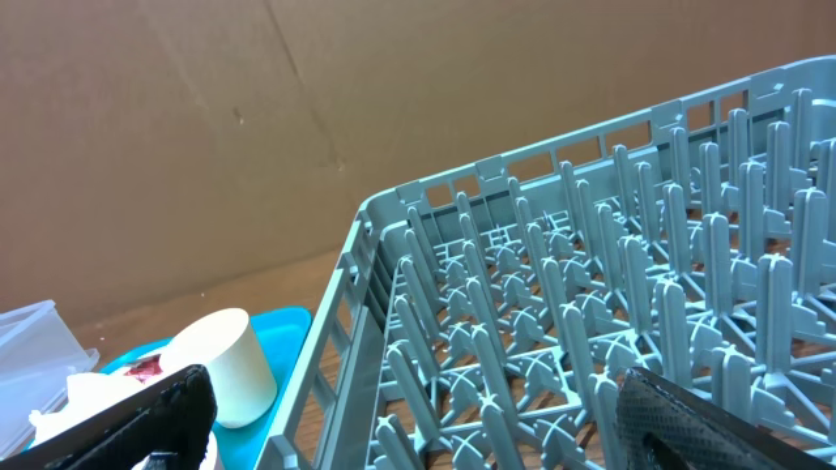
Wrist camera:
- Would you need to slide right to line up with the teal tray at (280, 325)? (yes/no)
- No
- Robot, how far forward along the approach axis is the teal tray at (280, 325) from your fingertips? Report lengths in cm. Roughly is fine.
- 34 cm
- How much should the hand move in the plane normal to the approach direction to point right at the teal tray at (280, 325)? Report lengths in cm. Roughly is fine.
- 16 cm left / 24 cm down
